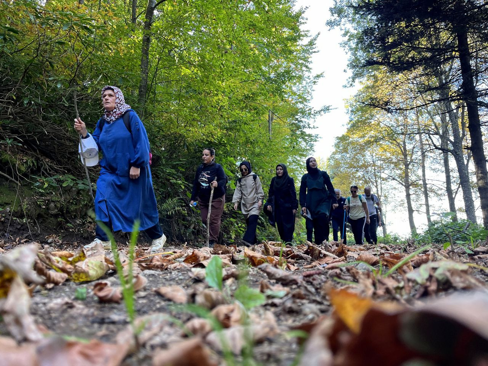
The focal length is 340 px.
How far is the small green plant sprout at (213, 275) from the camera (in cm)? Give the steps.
Edges: (215, 255), (215, 288)
Physical size ≈ 14.1 cm
Size in the image = 288 - 255 = 33 px
Distance = focal length × physical size / size in the image = 340 × 14.1 / 33 = 145.3 cm
